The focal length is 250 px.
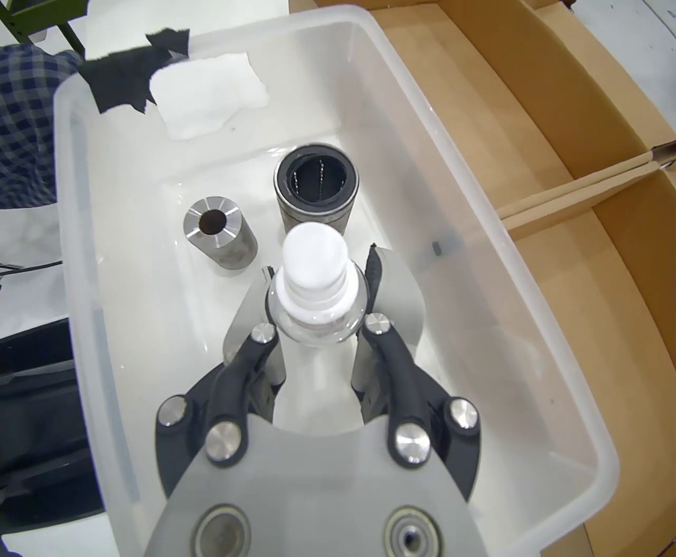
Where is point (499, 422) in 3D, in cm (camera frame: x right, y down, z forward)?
(10.7, 10.1, 15.0)

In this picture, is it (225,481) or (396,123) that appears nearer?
(225,481)

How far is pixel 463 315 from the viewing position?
155 mm

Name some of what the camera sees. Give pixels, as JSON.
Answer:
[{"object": "clear bin", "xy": [105, 263]}]

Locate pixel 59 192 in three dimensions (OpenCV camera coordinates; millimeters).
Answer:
(-131, -34, 113)

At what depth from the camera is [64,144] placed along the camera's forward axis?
0.123 meters

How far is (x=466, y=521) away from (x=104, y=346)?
0.143 m

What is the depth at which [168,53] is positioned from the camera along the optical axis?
0.137m

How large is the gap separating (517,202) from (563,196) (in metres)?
0.036

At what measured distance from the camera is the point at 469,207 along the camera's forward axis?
12.3 cm

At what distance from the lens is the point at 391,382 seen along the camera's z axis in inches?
2.78

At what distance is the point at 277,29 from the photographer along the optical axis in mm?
148

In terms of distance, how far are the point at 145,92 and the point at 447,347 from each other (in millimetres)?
265

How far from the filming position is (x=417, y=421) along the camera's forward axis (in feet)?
0.200

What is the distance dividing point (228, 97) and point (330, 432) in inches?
9.82

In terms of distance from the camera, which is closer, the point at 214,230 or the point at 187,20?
the point at 214,230

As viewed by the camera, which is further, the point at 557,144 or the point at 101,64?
the point at 557,144

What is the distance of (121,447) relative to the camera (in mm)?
94
